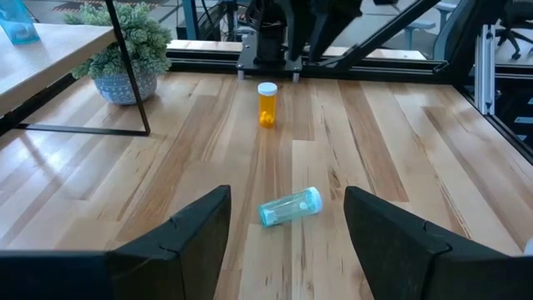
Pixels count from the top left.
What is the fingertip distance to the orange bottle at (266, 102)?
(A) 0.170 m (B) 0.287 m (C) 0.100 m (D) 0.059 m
B

